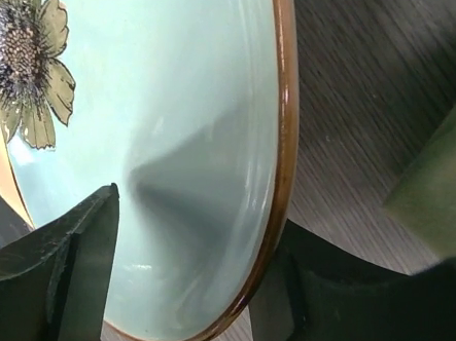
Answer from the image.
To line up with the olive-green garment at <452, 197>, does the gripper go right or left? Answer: Right.
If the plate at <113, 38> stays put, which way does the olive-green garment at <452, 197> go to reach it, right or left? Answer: Left.
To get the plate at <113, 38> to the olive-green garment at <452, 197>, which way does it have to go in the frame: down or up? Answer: Down.
